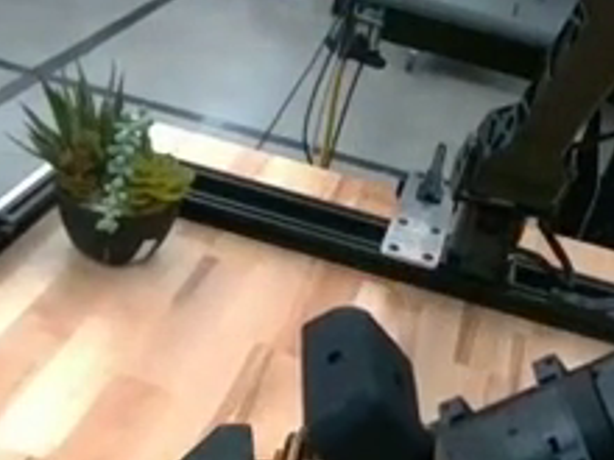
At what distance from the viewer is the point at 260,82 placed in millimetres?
3629

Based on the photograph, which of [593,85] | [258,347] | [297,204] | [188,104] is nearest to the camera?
[593,85]

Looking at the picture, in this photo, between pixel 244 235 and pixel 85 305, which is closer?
pixel 85 305

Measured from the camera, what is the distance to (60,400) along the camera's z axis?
56.9 centimetres

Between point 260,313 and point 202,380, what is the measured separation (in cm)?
9.9

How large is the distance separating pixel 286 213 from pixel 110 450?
344mm

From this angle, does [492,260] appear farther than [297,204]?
No

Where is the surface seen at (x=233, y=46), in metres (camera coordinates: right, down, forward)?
(-0.323, -0.782, 3.962)

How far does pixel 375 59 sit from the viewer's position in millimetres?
1130

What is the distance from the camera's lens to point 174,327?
0.661 metres

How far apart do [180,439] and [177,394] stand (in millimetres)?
42

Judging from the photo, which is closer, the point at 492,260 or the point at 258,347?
the point at 258,347

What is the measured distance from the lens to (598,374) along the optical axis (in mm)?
326

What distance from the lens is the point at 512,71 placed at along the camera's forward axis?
3.442ft

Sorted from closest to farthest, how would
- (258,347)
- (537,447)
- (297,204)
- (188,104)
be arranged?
(537,447) < (258,347) < (297,204) < (188,104)

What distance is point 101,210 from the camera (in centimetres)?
67.5

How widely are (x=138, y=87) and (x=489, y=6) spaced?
8.053 ft

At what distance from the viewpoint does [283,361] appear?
0.653 metres

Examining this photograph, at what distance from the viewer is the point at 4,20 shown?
146.49 inches

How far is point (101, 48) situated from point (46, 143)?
122.14 inches

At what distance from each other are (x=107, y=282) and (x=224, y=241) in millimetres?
125

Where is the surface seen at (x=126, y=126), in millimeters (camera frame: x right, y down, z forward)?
(-139, -78, 700)

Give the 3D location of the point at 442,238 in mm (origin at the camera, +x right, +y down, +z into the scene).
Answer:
(119, 9, 808)
